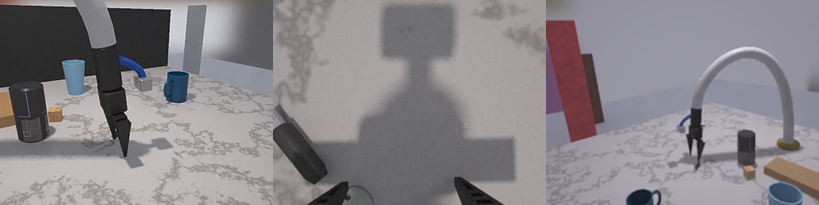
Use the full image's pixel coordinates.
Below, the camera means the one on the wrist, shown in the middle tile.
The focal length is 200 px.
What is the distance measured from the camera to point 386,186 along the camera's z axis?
12.7 cm

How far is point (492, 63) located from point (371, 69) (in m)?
0.07

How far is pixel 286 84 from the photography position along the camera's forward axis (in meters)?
0.13

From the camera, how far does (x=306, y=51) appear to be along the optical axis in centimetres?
13.0

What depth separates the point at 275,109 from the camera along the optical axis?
13.0 cm

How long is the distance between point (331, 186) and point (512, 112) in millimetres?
121

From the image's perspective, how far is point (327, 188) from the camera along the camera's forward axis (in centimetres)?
12.8

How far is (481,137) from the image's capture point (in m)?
0.13

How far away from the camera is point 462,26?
0.13m

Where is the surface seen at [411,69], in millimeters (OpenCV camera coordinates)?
(1, -20, 128)

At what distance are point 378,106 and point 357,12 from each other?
6.1 centimetres

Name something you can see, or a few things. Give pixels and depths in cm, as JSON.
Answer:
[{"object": "plug", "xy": [298, 150], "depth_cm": 11.7}]

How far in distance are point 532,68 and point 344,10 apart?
0.403 ft

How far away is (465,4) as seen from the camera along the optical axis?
0.13 meters

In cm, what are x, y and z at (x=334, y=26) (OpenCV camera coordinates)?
(-4.7, -4.8, 13.0)
